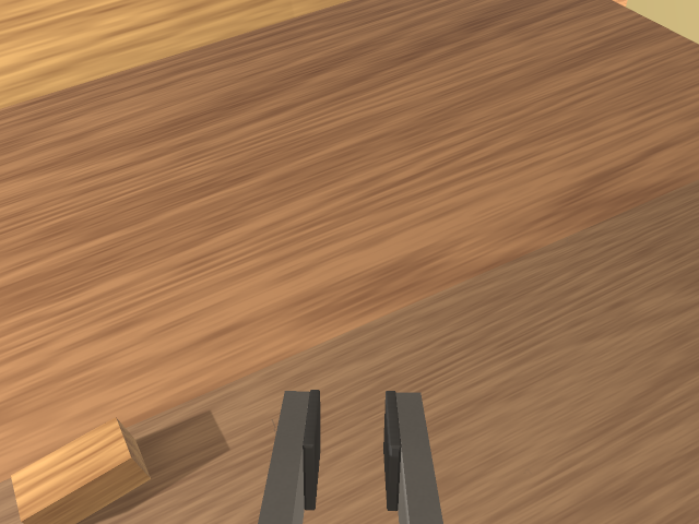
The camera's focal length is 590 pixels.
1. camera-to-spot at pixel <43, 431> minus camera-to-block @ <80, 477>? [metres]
0.040
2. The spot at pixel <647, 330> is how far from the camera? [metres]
0.260
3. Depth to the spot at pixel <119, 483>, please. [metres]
0.232
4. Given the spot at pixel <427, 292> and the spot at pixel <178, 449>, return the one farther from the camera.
spot at pixel <427, 292>
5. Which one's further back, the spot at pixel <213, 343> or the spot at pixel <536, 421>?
spot at pixel <213, 343>
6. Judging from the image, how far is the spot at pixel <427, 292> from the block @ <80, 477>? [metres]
0.169
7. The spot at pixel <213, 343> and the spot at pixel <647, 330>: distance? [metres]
0.201
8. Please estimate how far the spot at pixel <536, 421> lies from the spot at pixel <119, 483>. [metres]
0.168
